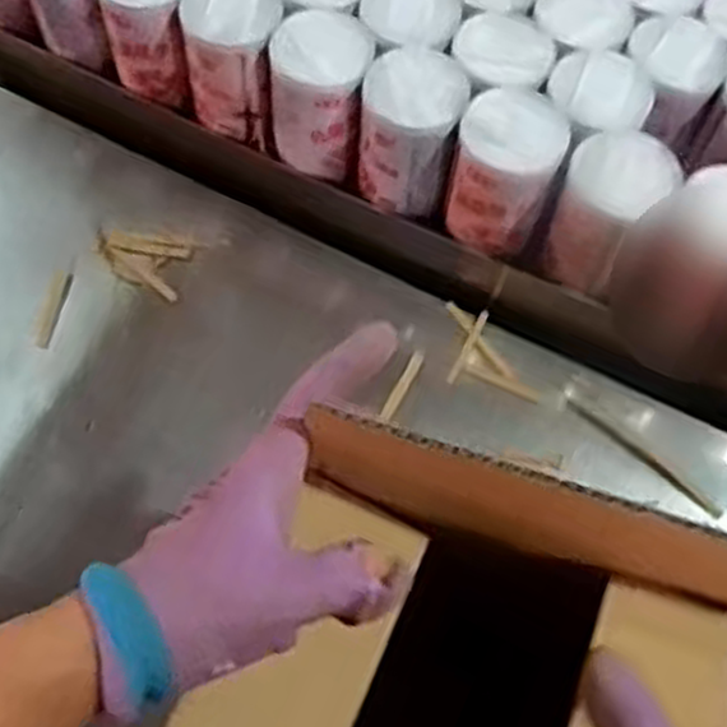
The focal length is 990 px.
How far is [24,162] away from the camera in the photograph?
2.406ft

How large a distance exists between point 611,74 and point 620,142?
47 millimetres

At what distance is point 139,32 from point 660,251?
0.451 metres

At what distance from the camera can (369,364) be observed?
386 millimetres

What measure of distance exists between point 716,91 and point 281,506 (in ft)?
1.321

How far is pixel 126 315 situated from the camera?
67.2 centimetres

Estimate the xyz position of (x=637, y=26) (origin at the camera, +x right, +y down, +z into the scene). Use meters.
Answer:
(0.174, -0.215, 0.618)

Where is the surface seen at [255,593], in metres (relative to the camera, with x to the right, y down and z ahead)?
(-0.037, 0.079, 0.348)

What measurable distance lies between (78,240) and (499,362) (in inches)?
12.03

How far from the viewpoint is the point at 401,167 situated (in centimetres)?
60.5

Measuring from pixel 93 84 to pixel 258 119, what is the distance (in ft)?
0.548

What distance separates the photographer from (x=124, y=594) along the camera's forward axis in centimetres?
34.5

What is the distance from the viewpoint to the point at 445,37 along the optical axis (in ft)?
1.986

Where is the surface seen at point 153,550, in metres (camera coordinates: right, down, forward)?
(-0.075, 0.066, 0.360)

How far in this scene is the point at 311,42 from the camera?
1.961ft

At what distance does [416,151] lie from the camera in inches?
23.44

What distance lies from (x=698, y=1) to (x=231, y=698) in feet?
1.691

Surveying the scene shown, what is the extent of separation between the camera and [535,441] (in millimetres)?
645
